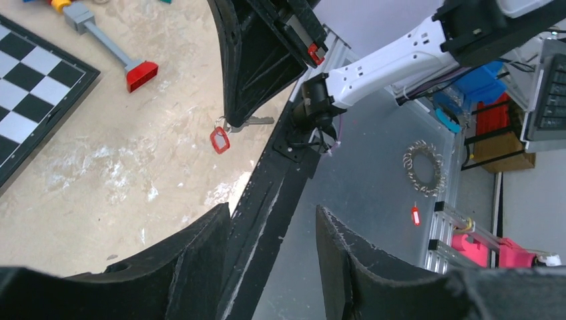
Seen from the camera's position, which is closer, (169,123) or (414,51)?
(414,51)

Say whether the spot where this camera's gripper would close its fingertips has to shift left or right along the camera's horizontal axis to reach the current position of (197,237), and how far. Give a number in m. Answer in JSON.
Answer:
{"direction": "left", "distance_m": 0.022}

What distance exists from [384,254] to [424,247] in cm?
76.7

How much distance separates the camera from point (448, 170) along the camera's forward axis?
34.30 inches

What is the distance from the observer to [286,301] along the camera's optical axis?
53.8 cm

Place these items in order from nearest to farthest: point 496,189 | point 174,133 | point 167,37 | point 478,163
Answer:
point 174,133, point 167,37, point 478,163, point 496,189

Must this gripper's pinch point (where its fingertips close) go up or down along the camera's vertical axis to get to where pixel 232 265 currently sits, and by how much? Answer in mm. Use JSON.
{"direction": "down", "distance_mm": 161}

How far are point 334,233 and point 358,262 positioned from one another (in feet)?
0.083

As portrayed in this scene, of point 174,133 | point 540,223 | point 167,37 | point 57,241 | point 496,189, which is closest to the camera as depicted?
point 57,241

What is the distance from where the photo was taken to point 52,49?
0.447m

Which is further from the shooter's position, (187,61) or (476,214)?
(476,214)

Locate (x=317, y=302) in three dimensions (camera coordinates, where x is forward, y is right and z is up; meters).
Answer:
(0.568, 0.059, -0.279)

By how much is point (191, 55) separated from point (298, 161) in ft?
1.018

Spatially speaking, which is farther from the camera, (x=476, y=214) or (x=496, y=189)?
(x=496, y=189)

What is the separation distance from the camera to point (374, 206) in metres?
0.698

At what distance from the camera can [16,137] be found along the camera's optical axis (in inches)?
15.77

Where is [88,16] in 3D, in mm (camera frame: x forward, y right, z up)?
(473, -332, 244)

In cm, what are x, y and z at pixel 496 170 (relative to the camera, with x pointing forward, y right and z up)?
(255.7, 188.7, -7.1)

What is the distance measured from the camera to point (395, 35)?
0.739 metres

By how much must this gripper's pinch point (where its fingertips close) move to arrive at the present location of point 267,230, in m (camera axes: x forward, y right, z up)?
(0.406, -0.031, -0.107)

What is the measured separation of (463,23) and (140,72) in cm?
49.9

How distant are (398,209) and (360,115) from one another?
0.261 metres

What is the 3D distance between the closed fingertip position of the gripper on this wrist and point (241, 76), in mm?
119

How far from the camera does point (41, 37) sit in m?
0.463

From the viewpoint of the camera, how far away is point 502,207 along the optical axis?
241.6cm

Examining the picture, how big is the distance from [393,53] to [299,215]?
34.8 cm

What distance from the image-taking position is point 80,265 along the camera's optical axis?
415 mm
